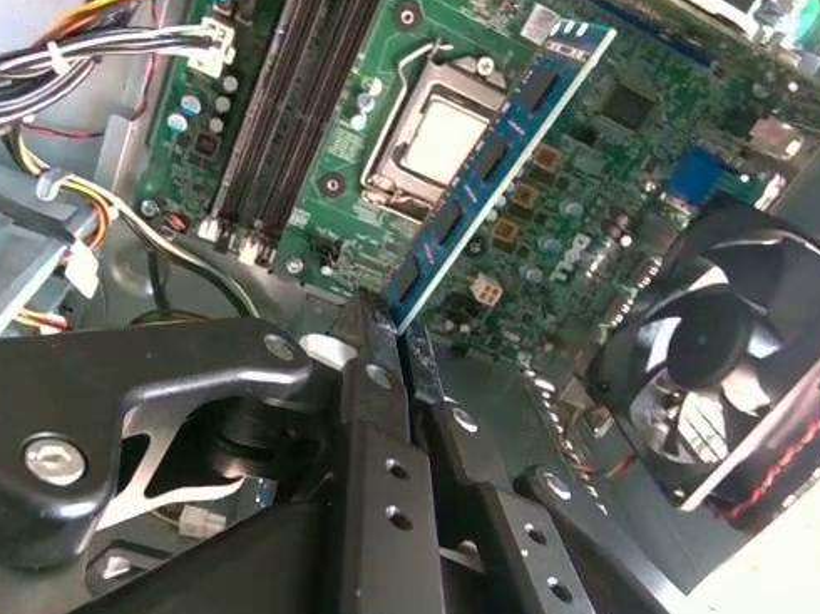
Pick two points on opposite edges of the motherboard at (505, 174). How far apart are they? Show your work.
Physical span ≈ 27.7 cm
Edge pixels: (144, 174), (797, 174)
Span in pixels = 797 − 144 = 653 px
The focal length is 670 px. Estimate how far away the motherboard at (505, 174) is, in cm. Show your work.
Distance = focal length × physical span / span in pixels = 670 × 27.7 / 653 = 28.4 cm
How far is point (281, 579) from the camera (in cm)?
7.7
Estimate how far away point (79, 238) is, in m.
0.271
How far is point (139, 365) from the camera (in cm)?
9.5
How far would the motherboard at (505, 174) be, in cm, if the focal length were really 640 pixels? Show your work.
Distance = focal length × physical span / span in pixels = 640 × 27.7 / 653 = 27.1 cm
